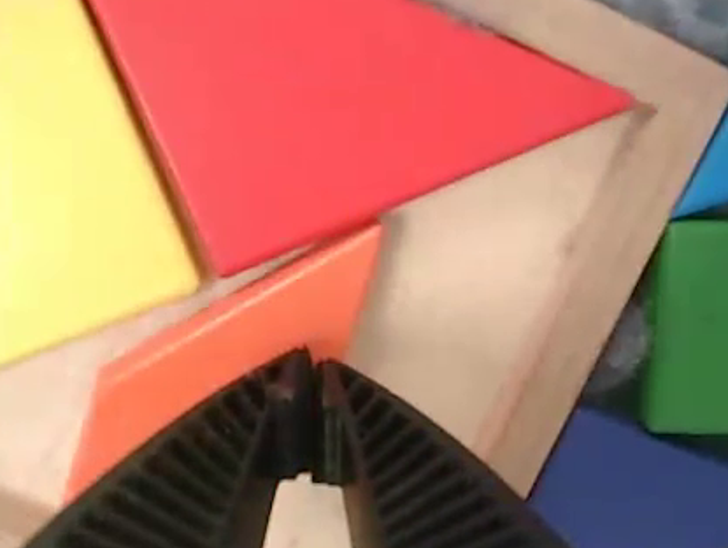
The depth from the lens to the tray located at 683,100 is 12.4 cm.
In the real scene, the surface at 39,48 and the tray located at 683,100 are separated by 9.7 cm, point to point.
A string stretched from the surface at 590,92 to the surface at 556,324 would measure 3.7 cm.
